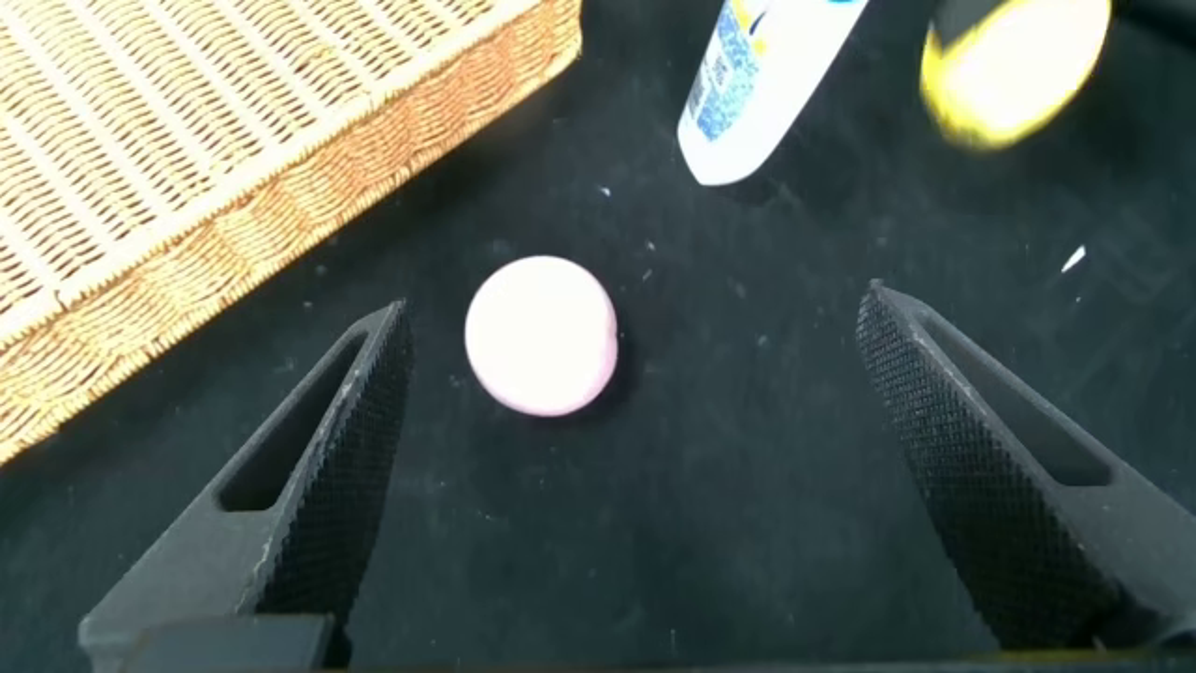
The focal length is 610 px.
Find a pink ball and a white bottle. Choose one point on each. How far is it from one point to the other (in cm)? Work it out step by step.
Pink ball: pixel (542, 331), depth ≈ 25.2 cm
White bottle: pixel (757, 85), depth ≈ 24.6 cm
Offset in the image plane ≈ 13.4 cm
Depth offset = 25.2 - 24.6 = 0.6 cm
Distance = sqrt(offset in the image plane^2 + depth offset^2) = sqrt(13.4^2 + 0.6^2) = 13.4 cm
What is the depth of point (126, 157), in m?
0.227
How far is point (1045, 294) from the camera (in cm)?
32.4
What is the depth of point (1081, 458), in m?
0.077
